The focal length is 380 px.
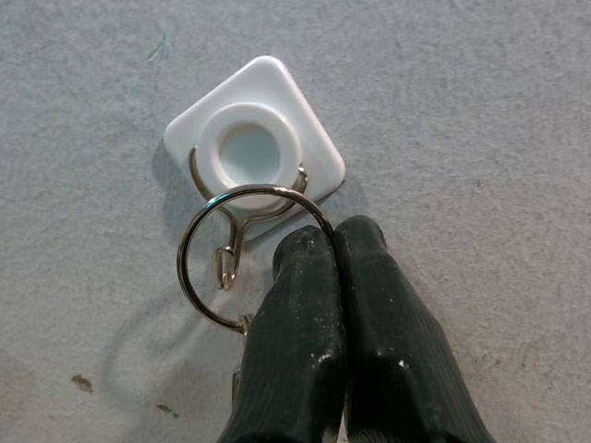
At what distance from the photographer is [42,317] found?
141mm

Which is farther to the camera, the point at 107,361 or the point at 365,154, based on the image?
the point at 107,361

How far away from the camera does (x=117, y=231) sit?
0.418 ft

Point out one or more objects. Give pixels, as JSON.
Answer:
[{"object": "silver key ring", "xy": [242, 254]}]

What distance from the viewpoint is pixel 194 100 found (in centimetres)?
11.2

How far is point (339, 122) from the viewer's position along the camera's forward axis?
10.8 centimetres

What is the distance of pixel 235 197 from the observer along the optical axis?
10.5cm

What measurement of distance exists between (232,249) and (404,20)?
0.266 ft

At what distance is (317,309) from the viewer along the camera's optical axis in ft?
0.203

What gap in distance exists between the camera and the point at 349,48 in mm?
104

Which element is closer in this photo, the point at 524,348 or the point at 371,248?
the point at 371,248

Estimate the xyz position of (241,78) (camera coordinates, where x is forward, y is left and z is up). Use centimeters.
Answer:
(10.4, 1.5, 3.7)

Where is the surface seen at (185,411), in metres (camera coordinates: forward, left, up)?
(0.142, 0.042, -0.075)

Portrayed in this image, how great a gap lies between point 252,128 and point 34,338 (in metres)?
0.120

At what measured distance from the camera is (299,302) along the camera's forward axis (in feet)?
0.206

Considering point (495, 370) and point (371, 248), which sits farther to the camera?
point (495, 370)

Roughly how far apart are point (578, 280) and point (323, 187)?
0.082 meters

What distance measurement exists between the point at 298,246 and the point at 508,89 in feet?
0.235
